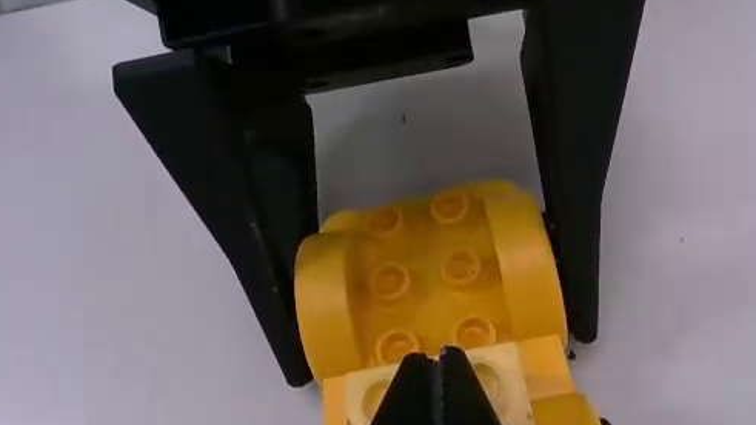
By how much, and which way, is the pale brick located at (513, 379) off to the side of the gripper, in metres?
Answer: Right: 0.014 m
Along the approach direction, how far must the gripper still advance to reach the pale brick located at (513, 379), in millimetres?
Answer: 8 mm
